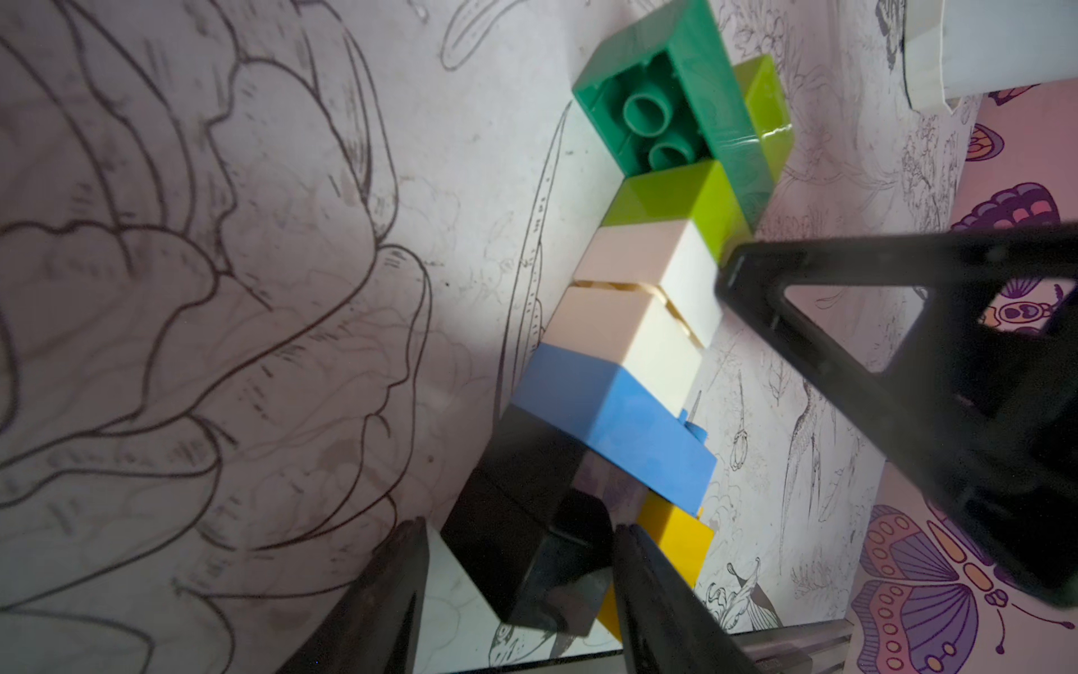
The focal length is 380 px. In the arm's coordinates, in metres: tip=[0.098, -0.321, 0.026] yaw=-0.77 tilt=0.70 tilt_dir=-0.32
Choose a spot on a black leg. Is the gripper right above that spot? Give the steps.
Black leg: pixel (512, 559)
Where the gripper would land: (522, 545)
Offset right in the image: about -0.007 m
Offset up in the image: about 0.004 m
Image right, in the arm's axes = (cos(yaw), sin(yaw)) = (cos(-0.77), sin(-0.77)) = (0.718, -0.696)
Image up, in the arm's axes = (-sin(yaw), cos(yaw)) = (0.696, 0.718)
Move = offset right * image right + offset up * image up = -0.007 * (0.718, -0.696) + 0.004 * (0.696, 0.718) = (-0.002, 0.008) m
Goal = tip + move = (0.098, -0.321) + (-0.002, 0.008) = (0.096, -0.313) m
Length of the move = sqrt((-0.002)^2 + 0.008^2) = 0.008 m
Lined up (within 0.02 m)? 0.008 < 0.02, so yes
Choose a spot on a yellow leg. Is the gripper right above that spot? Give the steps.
Yellow leg: pixel (676, 536)
Where the gripper would land: (522, 545)
Offset right in the image: about 0.042 m
Offset up in the image: about -0.006 m, after correcting for the viewing angle (in raw pixels, the point is above the landing spot)
Image right, in the arm's axes = (cos(yaw), sin(yaw)) = (cos(-0.77), sin(-0.77)) = (0.718, -0.696)
Image up, in the arm's axes = (-sin(yaw), cos(yaw)) = (0.696, 0.718)
Move = offset right * image right + offset up * image up = 0.042 * (0.718, -0.696) + (-0.006) * (0.696, 0.718) = (0.026, -0.034) m
Goal = tip + move = (0.098, -0.321) + (0.026, -0.034) = (0.124, -0.355) m
Length of the move = sqrt(0.026^2 + (-0.034)^2) = 0.043 m
Lined up (within 0.02 m)? 0.043 >= 0.02, so no
